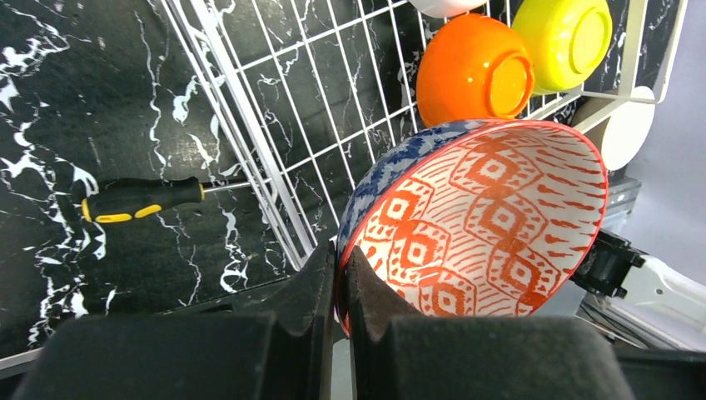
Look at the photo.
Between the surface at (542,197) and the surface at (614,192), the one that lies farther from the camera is the surface at (614,192).
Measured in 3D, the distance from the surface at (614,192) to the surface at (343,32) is 65.0 centimeters.
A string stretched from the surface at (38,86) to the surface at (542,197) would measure 31.1 centimeters.
